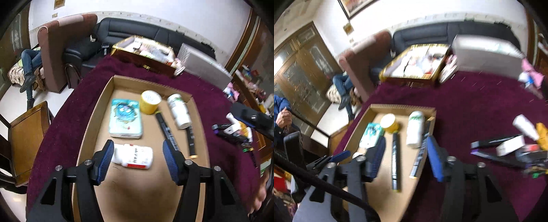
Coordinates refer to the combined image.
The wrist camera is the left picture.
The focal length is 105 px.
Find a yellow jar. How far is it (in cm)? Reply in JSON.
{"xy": [149, 102], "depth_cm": 19.5}
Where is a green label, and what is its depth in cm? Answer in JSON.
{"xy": [177, 98], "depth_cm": 22.9}
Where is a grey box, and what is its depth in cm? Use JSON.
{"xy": [205, 68], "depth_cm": 37.0}
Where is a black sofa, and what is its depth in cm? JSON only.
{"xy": [133, 32], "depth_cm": 103.3}
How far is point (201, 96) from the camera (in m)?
0.330
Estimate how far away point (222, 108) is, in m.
0.327
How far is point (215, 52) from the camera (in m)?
1.139
